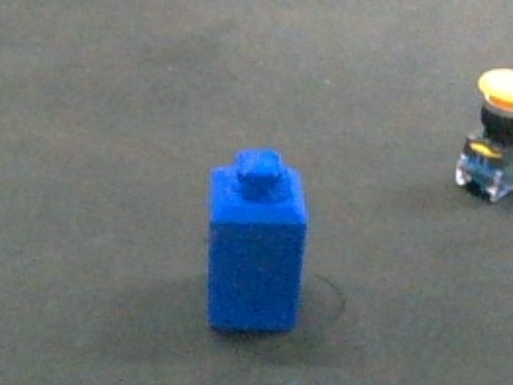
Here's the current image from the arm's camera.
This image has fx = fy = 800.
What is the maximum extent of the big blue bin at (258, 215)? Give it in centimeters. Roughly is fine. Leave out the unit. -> 9
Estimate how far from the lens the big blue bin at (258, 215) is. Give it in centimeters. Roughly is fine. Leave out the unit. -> 38
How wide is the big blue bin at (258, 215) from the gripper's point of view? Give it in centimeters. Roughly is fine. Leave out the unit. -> 5
